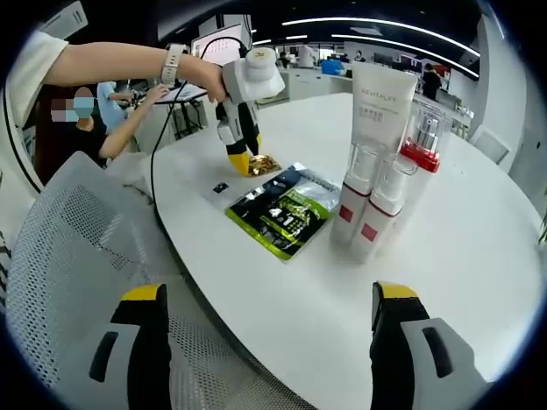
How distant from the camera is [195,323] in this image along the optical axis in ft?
0.525

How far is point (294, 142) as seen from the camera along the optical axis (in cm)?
40.6

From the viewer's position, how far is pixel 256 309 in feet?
0.518

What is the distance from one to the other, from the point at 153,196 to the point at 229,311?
10.00 inches

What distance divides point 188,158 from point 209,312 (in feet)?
1.119

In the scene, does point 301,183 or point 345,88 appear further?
point 345,88

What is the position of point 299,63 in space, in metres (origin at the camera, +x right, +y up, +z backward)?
(0.624, 3.288, -3.370)

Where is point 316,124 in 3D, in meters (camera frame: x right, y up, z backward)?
(0.124, 0.232, -0.493)

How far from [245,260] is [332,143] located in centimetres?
33.3

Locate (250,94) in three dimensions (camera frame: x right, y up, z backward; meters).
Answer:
(-0.030, 0.147, -0.213)

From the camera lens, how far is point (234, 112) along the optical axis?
241 millimetres

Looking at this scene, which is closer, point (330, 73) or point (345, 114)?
point (345, 114)

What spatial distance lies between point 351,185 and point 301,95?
9.790 feet

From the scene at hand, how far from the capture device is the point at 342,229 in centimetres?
18.7

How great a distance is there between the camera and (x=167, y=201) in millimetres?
283

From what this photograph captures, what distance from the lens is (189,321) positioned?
16.1cm

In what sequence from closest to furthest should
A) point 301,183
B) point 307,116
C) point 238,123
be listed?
point 238,123, point 301,183, point 307,116

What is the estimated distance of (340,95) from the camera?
886mm

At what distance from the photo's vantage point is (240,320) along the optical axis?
0.150 metres

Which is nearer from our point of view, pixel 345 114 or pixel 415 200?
pixel 415 200

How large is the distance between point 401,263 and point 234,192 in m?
0.259

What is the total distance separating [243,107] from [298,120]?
293 mm

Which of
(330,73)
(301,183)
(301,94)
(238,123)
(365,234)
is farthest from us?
(301,94)
